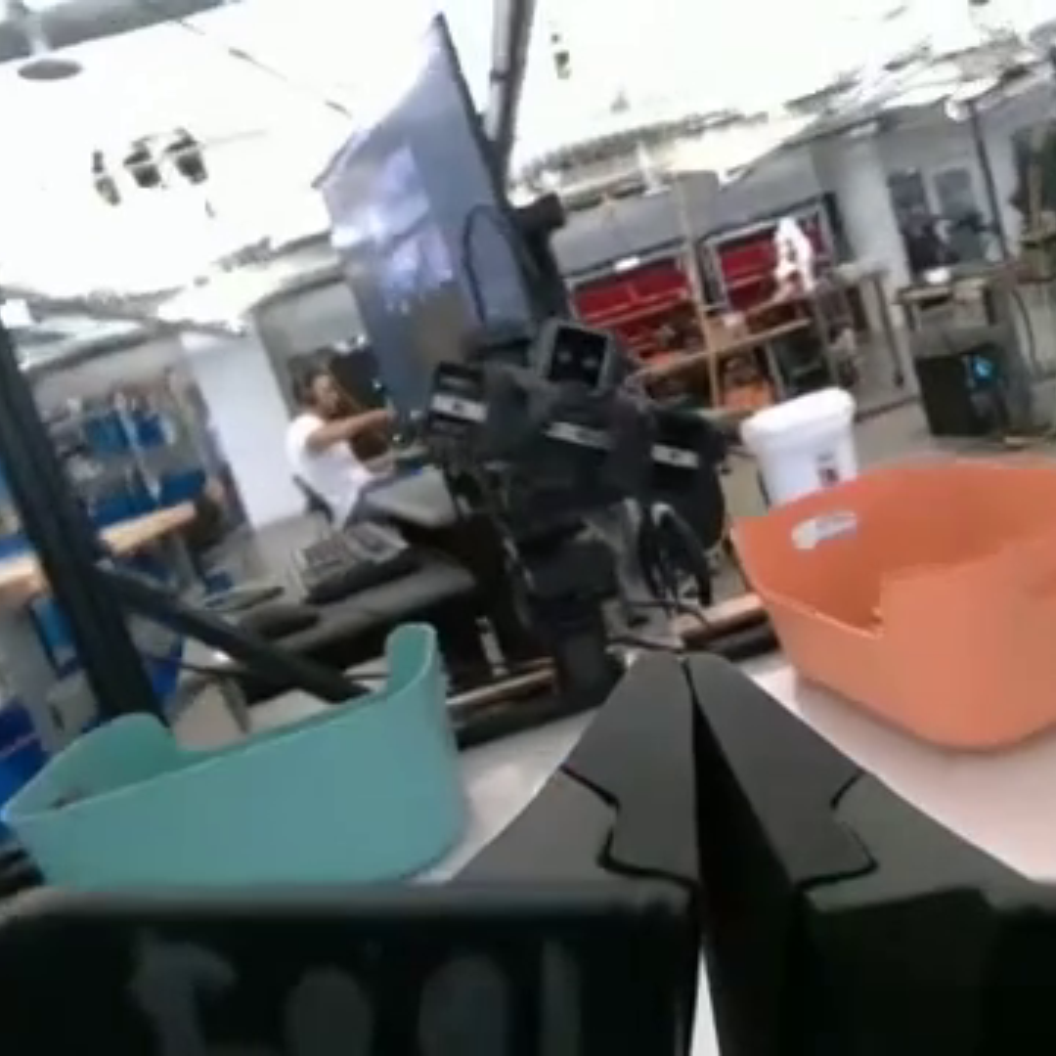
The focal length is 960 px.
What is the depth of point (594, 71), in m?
4.57
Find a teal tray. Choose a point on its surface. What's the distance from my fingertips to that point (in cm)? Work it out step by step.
Where the fingertips would meet: at (687, 695), depth: about 10.9 cm
Teal tray: at (318, 805), depth: about 57.4 cm
Forward = object depth - fingertip depth = 57.4 - 10.9 = 46.5 cm
Right of the fingertips: about -17.7 cm
Down from the fingertips: about 14.6 cm
Distance = sqrt(forward^2 + right^2 + down^2) = sqrt(46.5^2 + (-17.7)^2 + 14.6^2) = 51.9 cm
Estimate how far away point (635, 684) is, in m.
0.10
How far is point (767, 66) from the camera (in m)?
4.64
